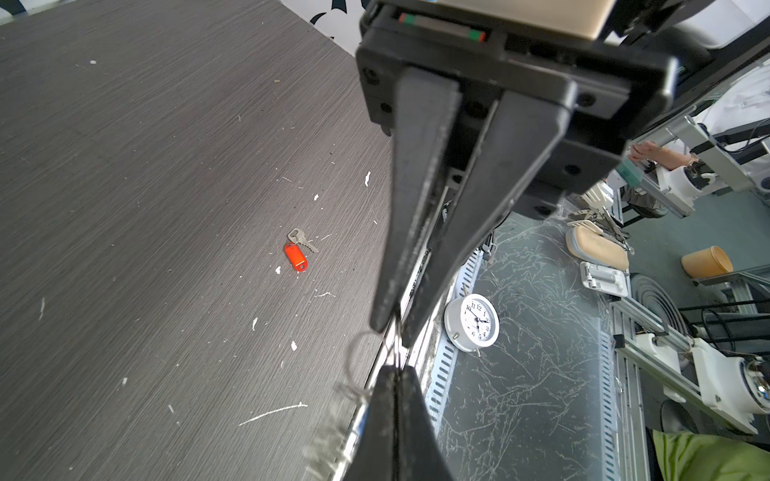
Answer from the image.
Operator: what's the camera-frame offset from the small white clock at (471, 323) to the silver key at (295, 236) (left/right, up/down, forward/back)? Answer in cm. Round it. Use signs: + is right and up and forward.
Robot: [-29, 14, -1]
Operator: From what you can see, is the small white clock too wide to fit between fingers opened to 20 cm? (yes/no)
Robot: no
